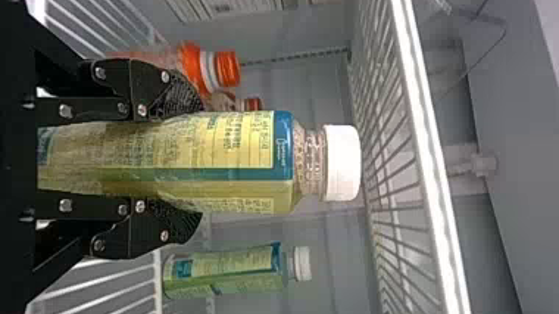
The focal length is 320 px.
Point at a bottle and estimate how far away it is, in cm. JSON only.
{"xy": [255, 270], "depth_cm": 36.5}
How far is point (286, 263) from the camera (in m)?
0.386
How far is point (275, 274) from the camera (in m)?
0.365
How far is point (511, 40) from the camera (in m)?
0.417
